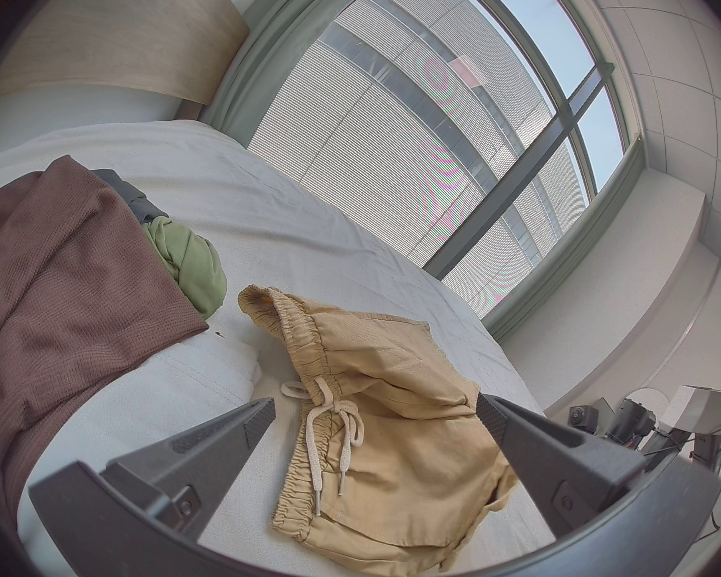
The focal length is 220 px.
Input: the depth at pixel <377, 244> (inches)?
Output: About 38.3 inches
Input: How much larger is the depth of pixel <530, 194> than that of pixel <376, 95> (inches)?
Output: About 12.4 inches
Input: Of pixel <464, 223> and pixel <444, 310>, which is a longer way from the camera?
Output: Pixel <464, 223>
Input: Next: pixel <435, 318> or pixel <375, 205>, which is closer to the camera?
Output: Pixel <435, 318>
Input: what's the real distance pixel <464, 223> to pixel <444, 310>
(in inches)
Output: About 32.4 inches
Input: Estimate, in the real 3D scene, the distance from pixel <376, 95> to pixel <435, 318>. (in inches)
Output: About 43.3 inches
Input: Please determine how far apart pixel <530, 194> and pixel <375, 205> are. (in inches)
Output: About 43.8 inches
